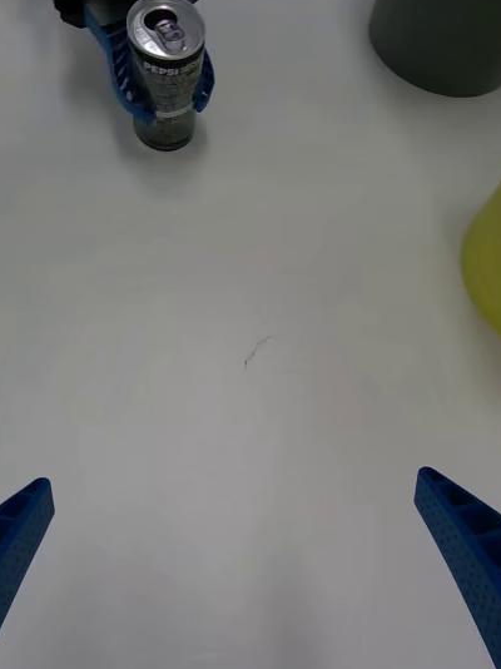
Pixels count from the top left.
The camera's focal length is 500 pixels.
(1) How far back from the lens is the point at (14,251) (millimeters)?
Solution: 353 mm
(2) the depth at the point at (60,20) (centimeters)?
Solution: 43.8 cm
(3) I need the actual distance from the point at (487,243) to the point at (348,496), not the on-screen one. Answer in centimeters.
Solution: 21.0 cm
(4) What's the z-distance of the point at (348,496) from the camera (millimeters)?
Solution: 321 mm
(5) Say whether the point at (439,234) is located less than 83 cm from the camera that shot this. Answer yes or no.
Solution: yes
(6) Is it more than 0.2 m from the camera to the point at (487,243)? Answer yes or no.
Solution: yes
